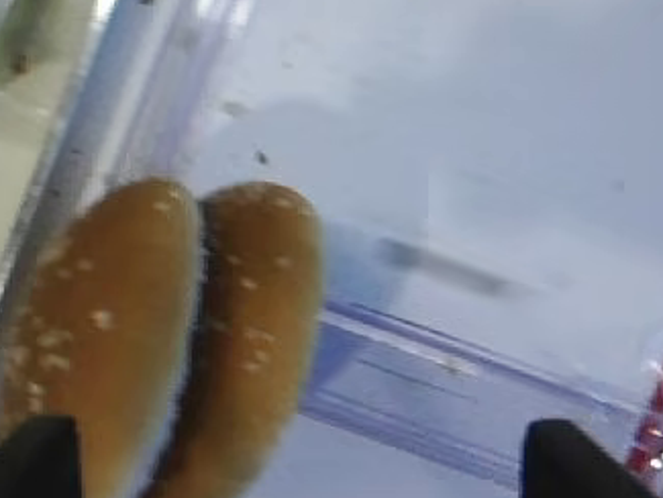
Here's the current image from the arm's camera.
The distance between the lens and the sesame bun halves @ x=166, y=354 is 8 inches.
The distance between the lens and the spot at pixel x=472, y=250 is 12 inches.
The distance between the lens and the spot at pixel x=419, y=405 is 12 inches.
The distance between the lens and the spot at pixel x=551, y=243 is 12 inches.
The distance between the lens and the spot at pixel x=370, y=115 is 11 inches.
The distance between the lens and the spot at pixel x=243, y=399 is 8 inches.
